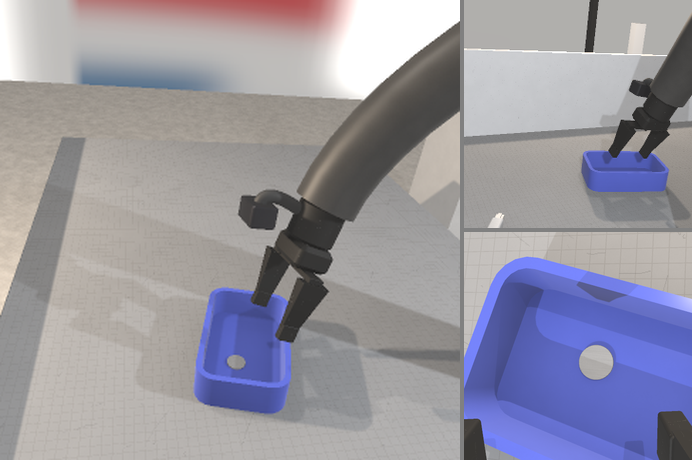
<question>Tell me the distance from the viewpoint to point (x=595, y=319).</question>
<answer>About 17.2 cm</answer>
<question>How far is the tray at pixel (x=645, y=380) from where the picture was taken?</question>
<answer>About 16.0 cm</answer>
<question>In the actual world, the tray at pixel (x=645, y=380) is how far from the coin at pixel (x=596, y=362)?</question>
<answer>About 3.1 cm</answer>
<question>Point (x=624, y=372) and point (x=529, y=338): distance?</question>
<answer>About 6.5 cm</answer>
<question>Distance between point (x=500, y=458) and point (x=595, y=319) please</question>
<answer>About 10.9 cm</answer>
